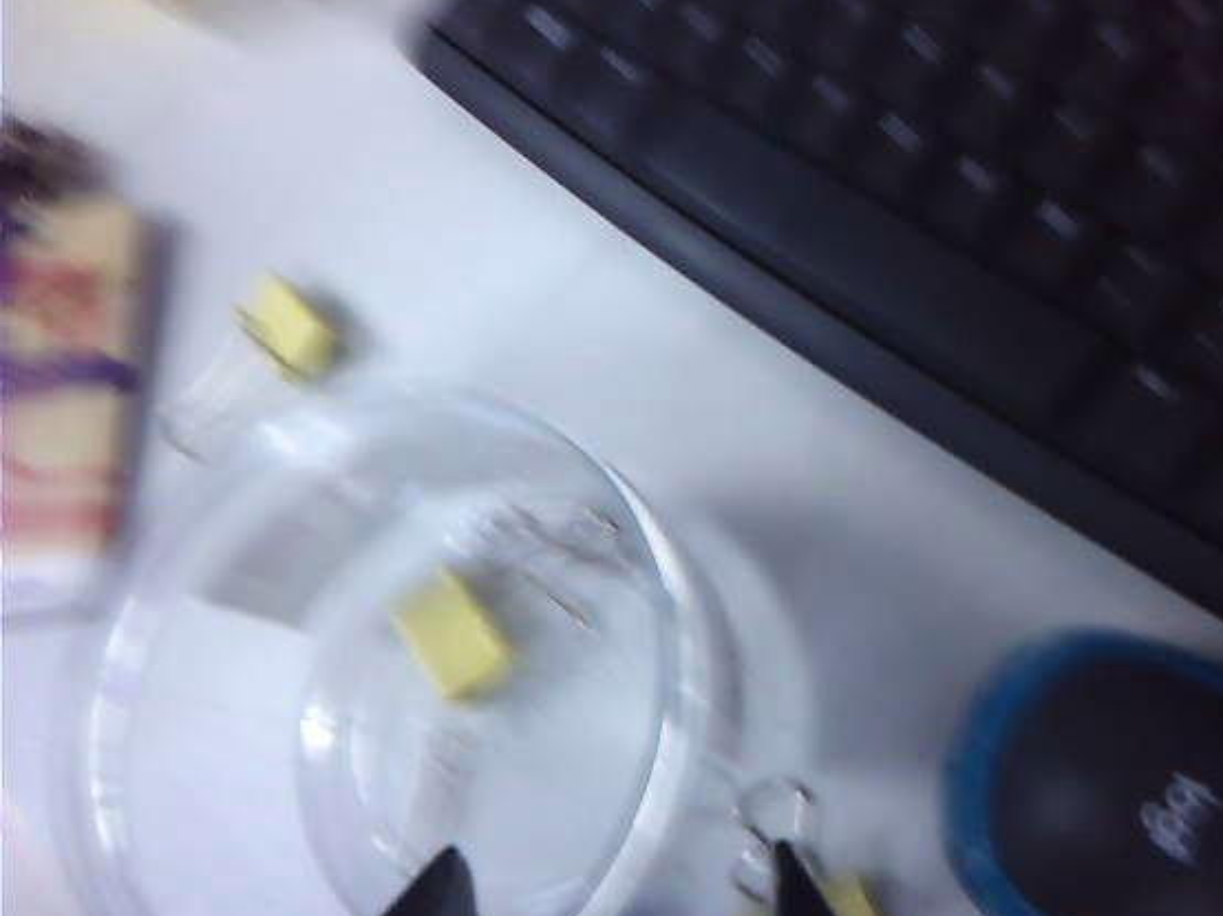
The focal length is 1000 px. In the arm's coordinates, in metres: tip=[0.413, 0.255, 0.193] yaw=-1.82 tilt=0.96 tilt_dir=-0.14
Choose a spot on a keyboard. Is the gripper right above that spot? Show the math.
Keyboard: pixel (1071, 195)
Going straight down, the gripper lands at: (763, 877)
Error right in the image ≈ 0.065 m
Error up in the image ≈ 0.127 m
Image right, in the arm's axes = (cos(yaw), sin(yaw)) = (cos(-1.82), sin(-1.82)) = (-0.247, -0.969)
Image up, in the arm's axes = (-sin(yaw), cos(yaw)) = (0.969, -0.247)
Move = error right × image right + error up × image up = 0.065 × (-0.247, -0.969) + 0.127 × (0.969, -0.247) = (0.107, -0.094) m
New position = tip + move = (0.413, 0.255) + (0.107, -0.094) = (0.520, 0.161) m
Length of the move = √(0.107² + (-0.094)²) = 0.142 m
Lined up (within 0.02 m)? 0.142 ≥ 0.02, so no
